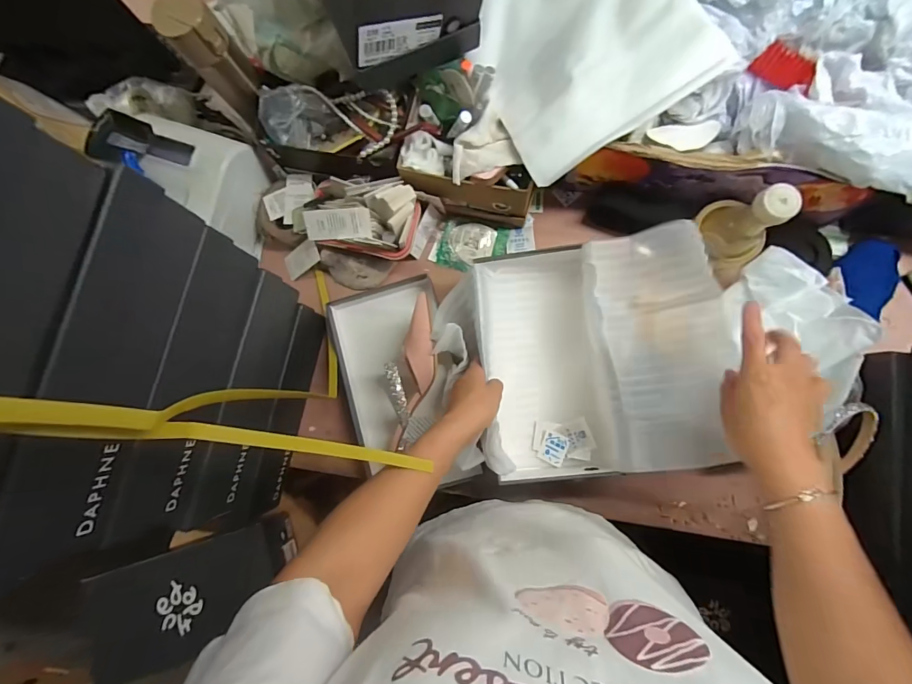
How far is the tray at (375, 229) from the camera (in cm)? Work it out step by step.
Edge pixels: (298, 211), (422, 211)
Real span: about 18.0 cm
Span in the image = 422 - 298 = 124 px
Focal length: about 420 px
Distance = focal length * real span / span in the image = 420 * 18.0 / 124 = 61.0 cm
